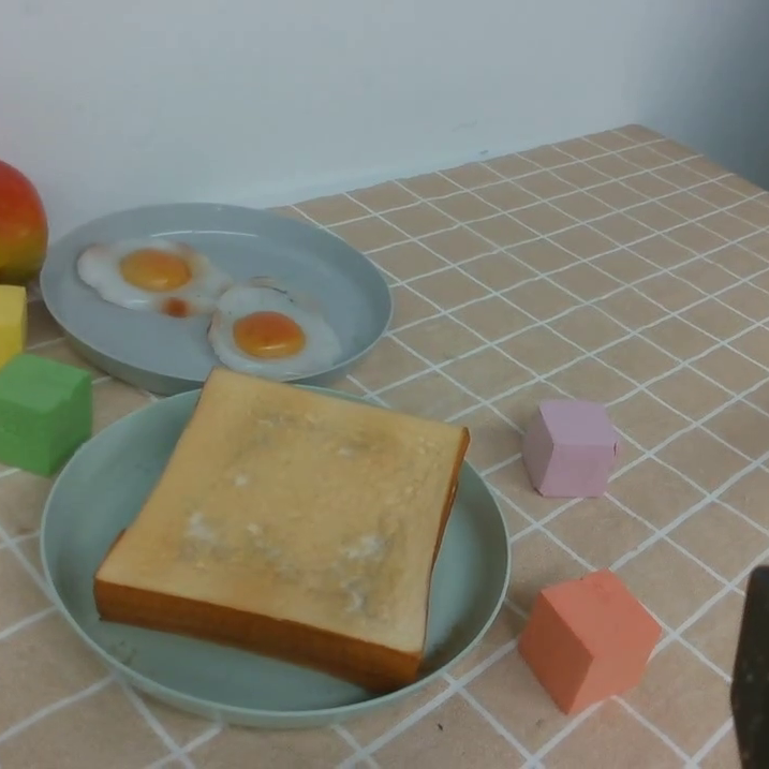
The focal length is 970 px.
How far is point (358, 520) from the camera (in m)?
0.372
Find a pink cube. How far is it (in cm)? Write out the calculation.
Location: (573, 438)
Edges: (570, 400), (570, 497)
Span in the image = 497 - 400 = 97 px
Physical span ≈ 4.8 cm
Distance from the camera = focal length × physical span / span in the image = 970 × 4.8 / 97 = 48.0 cm
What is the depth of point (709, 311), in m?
0.663
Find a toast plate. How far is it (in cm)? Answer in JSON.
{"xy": [220, 681], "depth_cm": 34.9}
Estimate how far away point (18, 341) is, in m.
0.450
